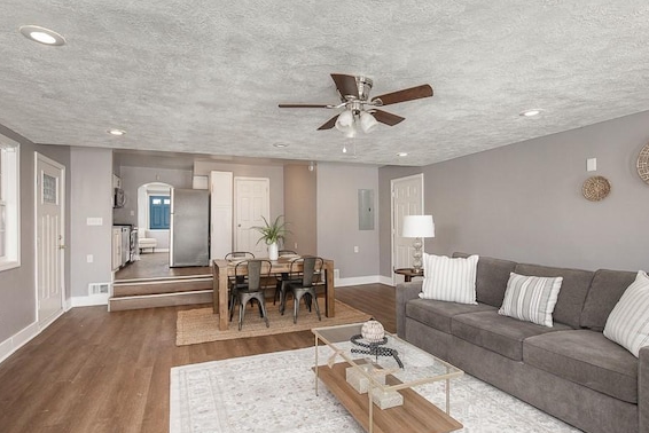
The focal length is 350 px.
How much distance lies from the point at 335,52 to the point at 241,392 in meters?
2.47

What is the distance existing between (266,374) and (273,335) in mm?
1062

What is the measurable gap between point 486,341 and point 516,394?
379mm

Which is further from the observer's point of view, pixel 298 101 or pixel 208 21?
pixel 298 101

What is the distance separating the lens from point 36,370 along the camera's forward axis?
295 cm

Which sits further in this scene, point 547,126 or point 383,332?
point 547,126

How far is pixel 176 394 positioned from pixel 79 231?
386 centimetres

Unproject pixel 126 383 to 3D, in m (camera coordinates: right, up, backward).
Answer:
(-1.61, -1.35, -2.77)

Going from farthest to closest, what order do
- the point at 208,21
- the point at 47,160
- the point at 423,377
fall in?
1. the point at 47,160
2. the point at 423,377
3. the point at 208,21

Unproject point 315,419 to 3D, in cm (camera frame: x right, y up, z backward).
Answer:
(-6, -133, -229)

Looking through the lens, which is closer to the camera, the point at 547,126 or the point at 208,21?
the point at 208,21

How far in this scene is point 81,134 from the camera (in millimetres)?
3626

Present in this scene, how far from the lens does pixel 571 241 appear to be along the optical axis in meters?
3.90

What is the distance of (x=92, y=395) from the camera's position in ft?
8.36

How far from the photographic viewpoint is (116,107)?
9.21 ft

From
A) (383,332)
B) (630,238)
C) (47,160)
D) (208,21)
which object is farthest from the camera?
(47,160)

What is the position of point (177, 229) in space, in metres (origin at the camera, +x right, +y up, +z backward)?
(-3.23, -0.29, -7.45)

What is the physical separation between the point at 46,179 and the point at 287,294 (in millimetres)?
3605

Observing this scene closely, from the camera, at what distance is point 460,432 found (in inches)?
86.6

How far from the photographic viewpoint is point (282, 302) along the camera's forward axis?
4.77 m

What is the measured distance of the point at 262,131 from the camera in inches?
143

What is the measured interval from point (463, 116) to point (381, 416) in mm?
2612

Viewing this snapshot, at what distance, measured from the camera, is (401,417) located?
206 centimetres
